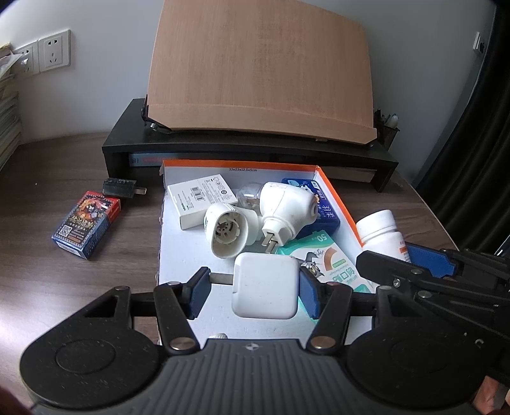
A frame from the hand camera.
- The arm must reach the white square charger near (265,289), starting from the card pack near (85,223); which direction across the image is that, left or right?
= right
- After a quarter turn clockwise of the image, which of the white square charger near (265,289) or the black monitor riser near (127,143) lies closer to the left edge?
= the white square charger
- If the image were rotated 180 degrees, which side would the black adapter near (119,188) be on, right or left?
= right
